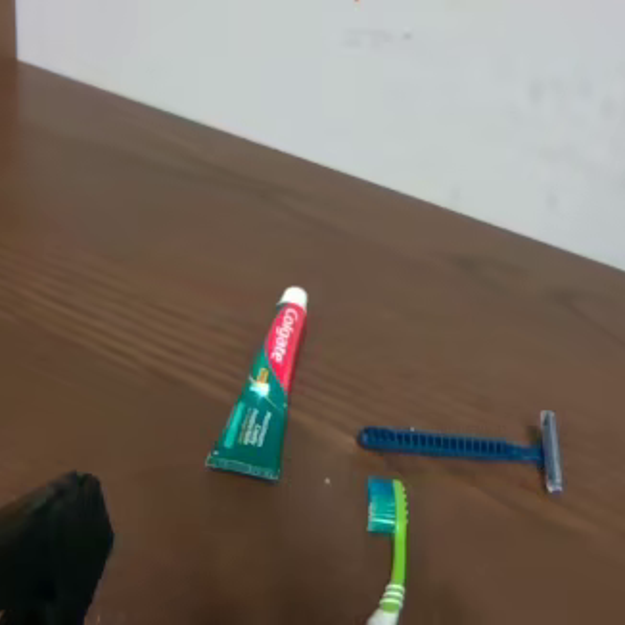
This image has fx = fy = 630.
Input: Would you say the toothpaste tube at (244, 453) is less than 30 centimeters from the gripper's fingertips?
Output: yes
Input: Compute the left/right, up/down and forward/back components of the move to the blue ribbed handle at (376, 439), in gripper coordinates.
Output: left by 0.6 centimeters, down by 14.9 centimeters, forward by 18.9 centimeters
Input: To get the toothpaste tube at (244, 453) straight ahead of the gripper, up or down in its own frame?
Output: down
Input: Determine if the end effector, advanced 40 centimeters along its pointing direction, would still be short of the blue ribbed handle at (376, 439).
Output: no
